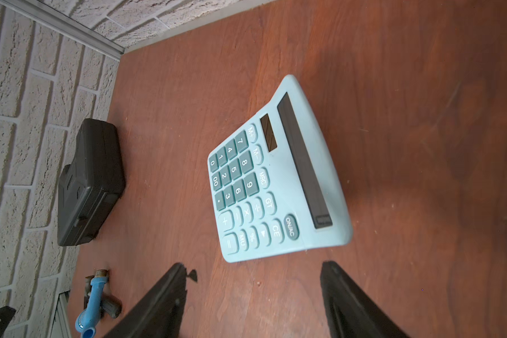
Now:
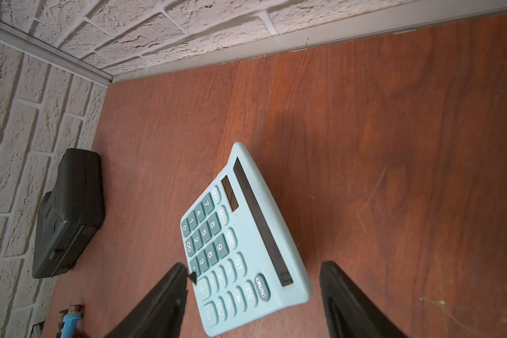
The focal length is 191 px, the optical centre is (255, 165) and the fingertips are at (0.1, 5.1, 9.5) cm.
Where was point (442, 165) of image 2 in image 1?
out of view
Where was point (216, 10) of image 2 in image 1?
out of view
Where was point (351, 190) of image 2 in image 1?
[414, 116]
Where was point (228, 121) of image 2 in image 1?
[259, 68]
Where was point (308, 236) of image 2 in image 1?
[360, 171]
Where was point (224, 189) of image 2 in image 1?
[262, 128]
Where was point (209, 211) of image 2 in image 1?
[242, 148]
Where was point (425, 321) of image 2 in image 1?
out of view
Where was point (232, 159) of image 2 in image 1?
[279, 95]
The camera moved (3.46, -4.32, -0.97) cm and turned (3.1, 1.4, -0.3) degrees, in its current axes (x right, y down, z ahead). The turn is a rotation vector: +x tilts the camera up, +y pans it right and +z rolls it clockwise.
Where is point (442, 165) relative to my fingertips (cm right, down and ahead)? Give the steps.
Same point in image 1: out of view, so can't triangulate
Depth ≈ 12.3 cm
Right of the camera = (x - centre x) × depth / focal length = (442 - 255) × 12.3 / 191 = 12.0 cm
Down from the camera = (y - centre y) × depth / focal length = (165 - 165) × 12.3 / 191 = 0.0 cm
Offset = (right, down, depth) - fingertips = (12.0, 0.0, 12.3) - (0.1, 5.1, 9.5) = (11.9, -5.1, 2.8) cm
Would the fingertips close on that exact spot? no
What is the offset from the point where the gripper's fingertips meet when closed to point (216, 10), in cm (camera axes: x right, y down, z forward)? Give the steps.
Same point in image 1: out of view, so can't triangulate
Depth ≈ 23.1 cm
Right of the camera ≈ -4.7 cm
Down from the camera ≈ -17.5 cm
Offset = (right, down, depth) - fingertips = (-4.7, -17.5, 23.1) - (0.1, 5.1, 9.5) = (-4.8, -22.6, 13.6) cm
Would the fingertips close on that exact spot? no
